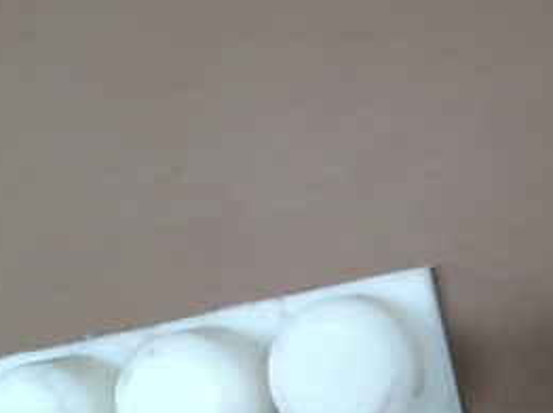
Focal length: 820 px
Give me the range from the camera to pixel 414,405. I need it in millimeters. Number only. 151
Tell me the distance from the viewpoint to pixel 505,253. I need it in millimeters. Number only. 154
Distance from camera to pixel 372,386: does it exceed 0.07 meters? Yes.
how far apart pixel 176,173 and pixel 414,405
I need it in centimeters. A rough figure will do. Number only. 7
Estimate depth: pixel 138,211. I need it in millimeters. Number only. 183
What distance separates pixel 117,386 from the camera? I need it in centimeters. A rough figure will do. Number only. 16
